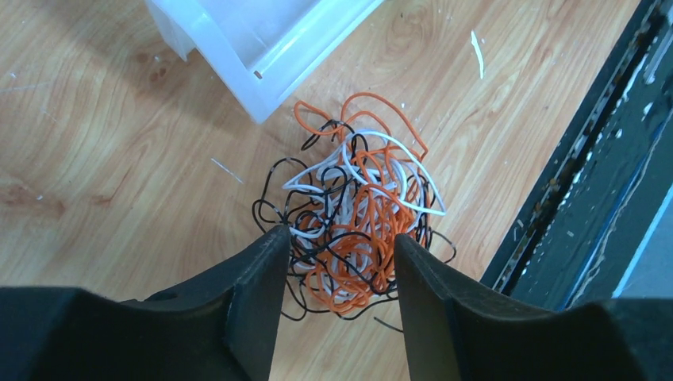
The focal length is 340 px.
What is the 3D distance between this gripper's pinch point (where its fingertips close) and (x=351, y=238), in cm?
4.7

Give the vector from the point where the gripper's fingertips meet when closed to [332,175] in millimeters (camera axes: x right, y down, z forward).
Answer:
(-5, -30, 63)

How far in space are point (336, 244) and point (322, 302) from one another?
51 mm

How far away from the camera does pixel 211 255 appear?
204 mm

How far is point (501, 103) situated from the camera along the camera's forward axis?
26.3cm

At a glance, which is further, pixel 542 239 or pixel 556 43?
pixel 542 239

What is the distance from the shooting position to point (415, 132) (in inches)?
9.38

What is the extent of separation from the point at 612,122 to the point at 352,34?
10.25 inches

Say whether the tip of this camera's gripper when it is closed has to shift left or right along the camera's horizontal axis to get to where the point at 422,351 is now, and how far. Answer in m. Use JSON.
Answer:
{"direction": "right", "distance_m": 0.021}

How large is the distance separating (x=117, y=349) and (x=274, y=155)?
0.17m

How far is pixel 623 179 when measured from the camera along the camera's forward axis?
1.062 ft

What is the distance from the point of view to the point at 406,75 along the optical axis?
23.3 centimetres

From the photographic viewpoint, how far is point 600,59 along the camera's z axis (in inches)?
11.58

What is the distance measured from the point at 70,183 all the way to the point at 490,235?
28.2 cm

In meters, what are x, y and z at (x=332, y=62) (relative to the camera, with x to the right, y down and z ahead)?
(-0.006, -0.083, 0.215)

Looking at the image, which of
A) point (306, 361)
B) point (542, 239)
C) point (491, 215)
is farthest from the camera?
point (542, 239)

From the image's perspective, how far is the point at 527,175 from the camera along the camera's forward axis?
0.28 metres

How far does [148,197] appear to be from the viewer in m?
0.19

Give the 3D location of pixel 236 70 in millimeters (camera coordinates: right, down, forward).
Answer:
(-44, -52, 142)

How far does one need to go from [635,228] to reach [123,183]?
17.17 inches

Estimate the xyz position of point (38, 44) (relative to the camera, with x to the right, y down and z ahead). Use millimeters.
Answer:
(-147, -73, 164)

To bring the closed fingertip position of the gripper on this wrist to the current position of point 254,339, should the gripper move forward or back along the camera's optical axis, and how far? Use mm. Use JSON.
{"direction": "back", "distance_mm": 59}

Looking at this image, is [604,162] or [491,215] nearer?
[491,215]

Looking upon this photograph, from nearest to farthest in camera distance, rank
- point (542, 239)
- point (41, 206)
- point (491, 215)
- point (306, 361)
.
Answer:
point (41, 206) < point (306, 361) < point (491, 215) < point (542, 239)

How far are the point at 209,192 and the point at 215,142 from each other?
2.9 centimetres

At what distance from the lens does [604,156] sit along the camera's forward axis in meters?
0.31
